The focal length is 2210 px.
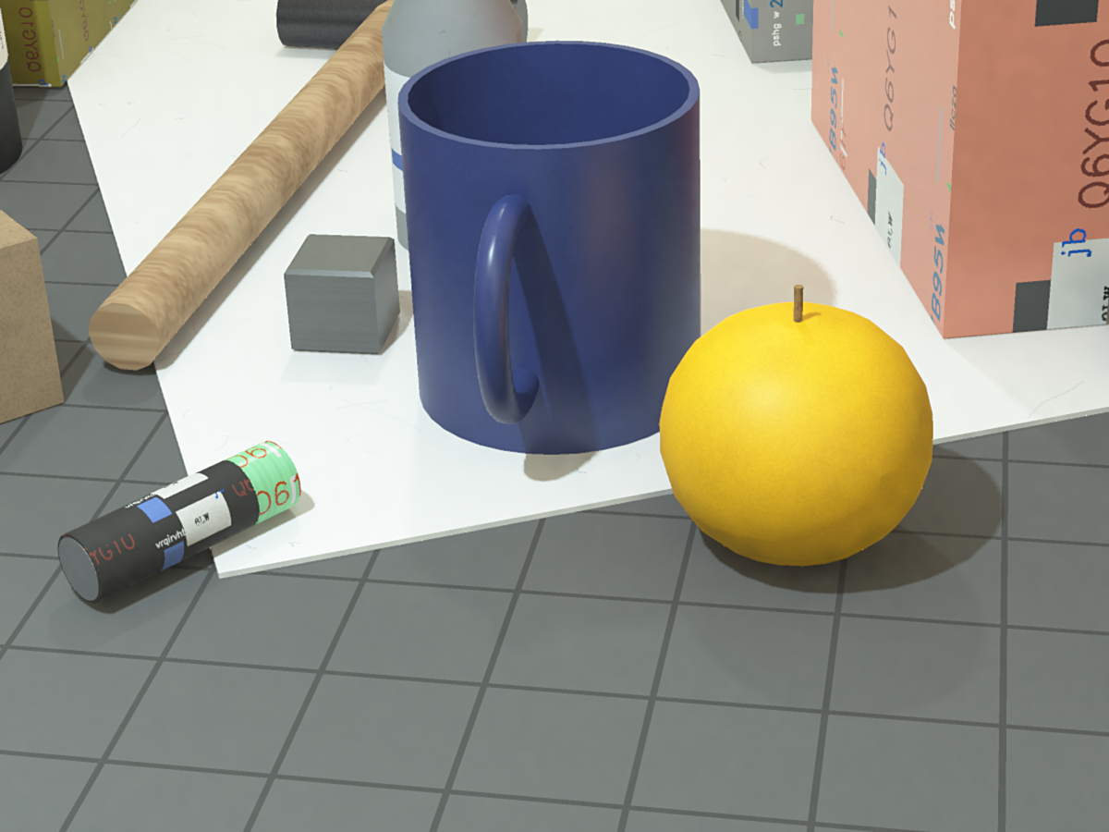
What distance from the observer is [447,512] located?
2.121 ft

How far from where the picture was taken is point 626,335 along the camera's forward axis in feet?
2.16

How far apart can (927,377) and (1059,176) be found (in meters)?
0.08

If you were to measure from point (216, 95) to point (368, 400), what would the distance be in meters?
0.29

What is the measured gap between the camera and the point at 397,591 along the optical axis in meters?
0.61

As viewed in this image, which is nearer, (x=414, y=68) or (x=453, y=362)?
(x=453, y=362)

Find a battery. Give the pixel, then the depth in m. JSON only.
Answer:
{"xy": [178, 521], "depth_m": 0.616}

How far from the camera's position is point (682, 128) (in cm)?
64.6

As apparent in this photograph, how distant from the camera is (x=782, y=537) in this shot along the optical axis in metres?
0.59

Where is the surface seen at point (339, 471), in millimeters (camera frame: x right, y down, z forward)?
(-65, 17, 669)

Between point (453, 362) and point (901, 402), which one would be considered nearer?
point (901, 402)

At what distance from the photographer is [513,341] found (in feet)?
2.15

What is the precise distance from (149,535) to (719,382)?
0.16 meters

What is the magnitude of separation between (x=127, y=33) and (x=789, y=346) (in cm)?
54.0

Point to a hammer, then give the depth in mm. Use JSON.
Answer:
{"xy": [252, 179], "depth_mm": 810}

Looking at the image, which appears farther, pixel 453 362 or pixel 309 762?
pixel 453 362

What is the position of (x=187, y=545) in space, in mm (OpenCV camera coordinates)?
(-103, 36, 619)

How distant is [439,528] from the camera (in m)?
0.64

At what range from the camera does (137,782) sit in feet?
1.78
